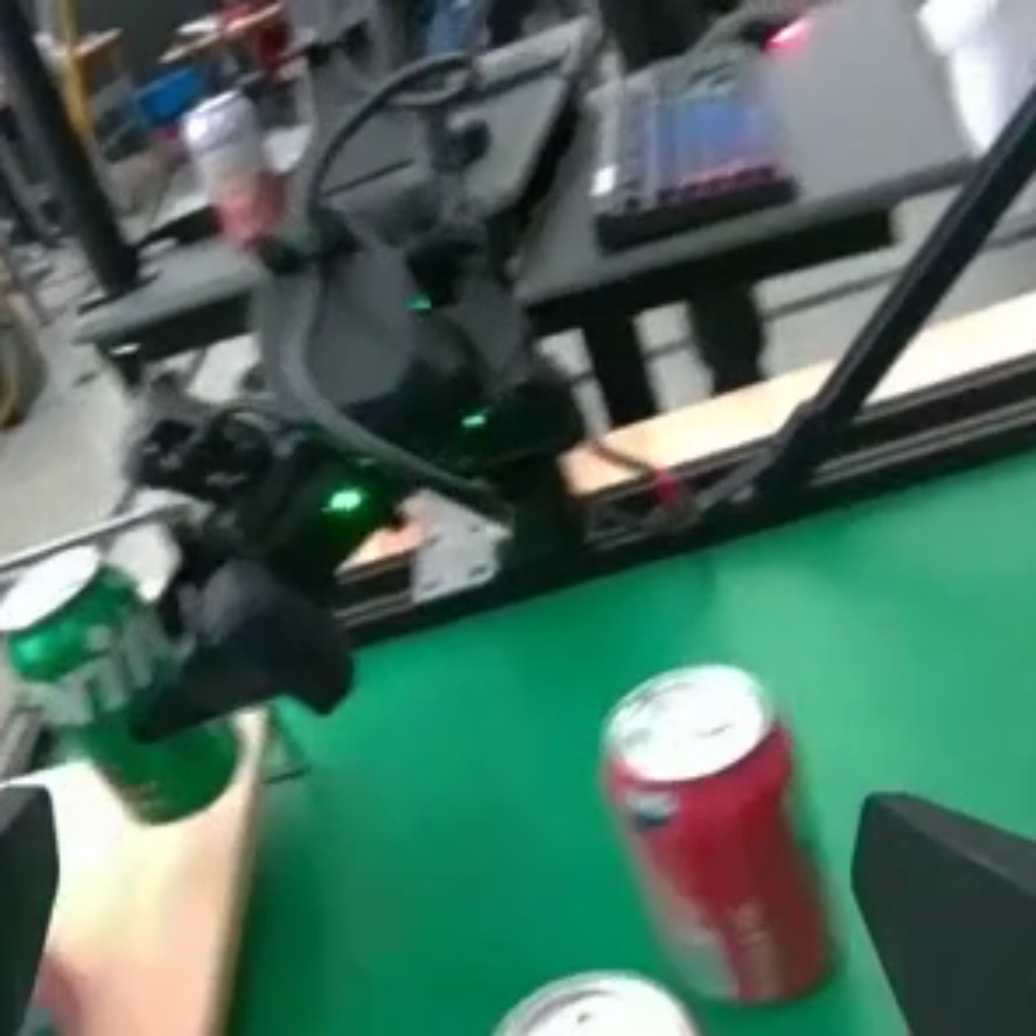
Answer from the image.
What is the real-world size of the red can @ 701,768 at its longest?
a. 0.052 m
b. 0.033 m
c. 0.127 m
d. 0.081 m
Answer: c.
